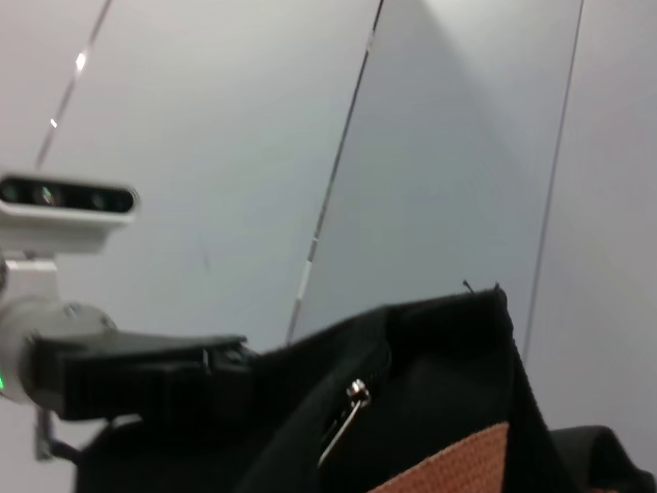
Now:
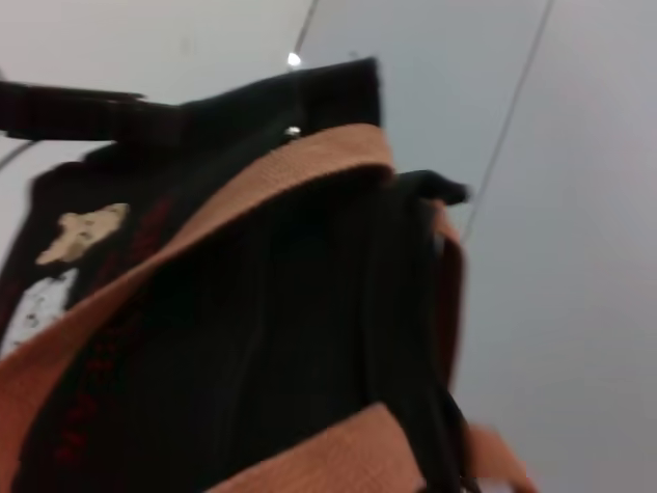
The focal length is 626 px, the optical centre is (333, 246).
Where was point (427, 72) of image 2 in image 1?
[447, 269]
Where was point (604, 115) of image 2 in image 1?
[634, 304]
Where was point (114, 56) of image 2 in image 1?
[148, 288]
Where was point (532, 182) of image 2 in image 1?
[575, 377]
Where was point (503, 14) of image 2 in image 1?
[512, 210]
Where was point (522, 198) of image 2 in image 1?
[568, 395]
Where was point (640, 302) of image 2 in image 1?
out of view
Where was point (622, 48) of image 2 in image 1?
[637, 236]
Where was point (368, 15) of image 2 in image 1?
[384, 219]
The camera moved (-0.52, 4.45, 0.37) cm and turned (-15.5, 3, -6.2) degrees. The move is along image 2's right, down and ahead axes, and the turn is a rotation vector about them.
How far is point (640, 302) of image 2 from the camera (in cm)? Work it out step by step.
Same point in image 1: out of view, so can't triangulate
Estimated depth ≈ 52.1 cm
